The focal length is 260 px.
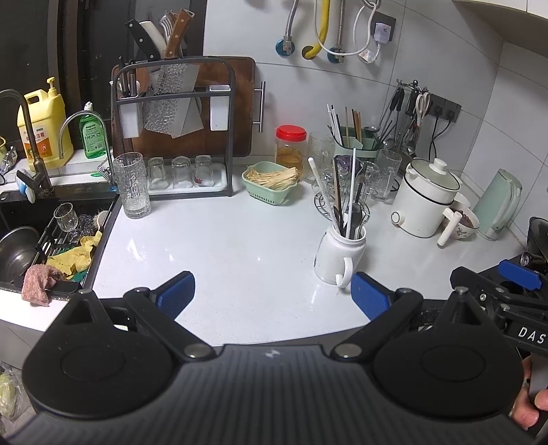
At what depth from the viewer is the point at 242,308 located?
1.514ft

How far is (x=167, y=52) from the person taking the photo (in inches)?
17.87

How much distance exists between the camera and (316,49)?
24.34 inches

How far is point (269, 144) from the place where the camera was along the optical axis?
0.841 meters

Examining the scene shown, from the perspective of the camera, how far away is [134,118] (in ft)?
1.744

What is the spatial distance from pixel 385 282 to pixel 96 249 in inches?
27.12

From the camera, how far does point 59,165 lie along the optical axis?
27.01 inches

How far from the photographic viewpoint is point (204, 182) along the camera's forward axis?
2.390 feet

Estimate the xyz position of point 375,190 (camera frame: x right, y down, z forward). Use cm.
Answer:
(32.4, -7.9, 77.3)

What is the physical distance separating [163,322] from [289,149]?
726mm

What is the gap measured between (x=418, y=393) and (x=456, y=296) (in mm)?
61

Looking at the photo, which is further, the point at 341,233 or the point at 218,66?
the point at 218,66

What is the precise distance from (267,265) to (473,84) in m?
1.137

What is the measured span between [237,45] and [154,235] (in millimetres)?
563

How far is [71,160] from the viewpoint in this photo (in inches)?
28.80

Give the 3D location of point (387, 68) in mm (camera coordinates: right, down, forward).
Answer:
(386, -497, 711)

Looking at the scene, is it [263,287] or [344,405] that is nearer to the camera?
[344,405]

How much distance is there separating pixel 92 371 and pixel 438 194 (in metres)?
0.726

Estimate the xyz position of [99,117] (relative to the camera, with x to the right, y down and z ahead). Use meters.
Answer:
(-0.521, -0.293, 0.604)

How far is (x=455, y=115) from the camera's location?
2.777 feet

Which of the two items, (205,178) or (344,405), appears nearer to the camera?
(344,405)

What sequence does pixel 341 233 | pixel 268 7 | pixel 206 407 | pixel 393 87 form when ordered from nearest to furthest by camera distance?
pixel 206 407, pixel 341 233, pixel 268 7, pixel 393 87

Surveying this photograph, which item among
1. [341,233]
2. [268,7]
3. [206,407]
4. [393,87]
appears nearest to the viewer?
[206,407]
